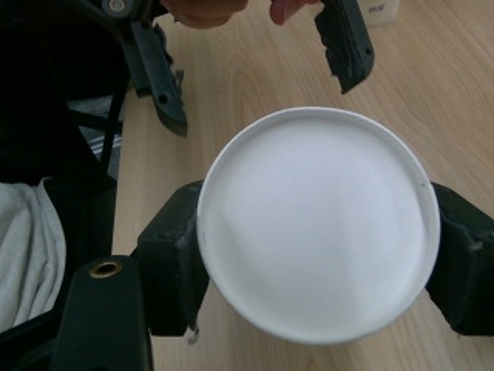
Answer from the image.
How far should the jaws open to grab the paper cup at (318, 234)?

0.055 m.

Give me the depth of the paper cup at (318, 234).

0.079 m.

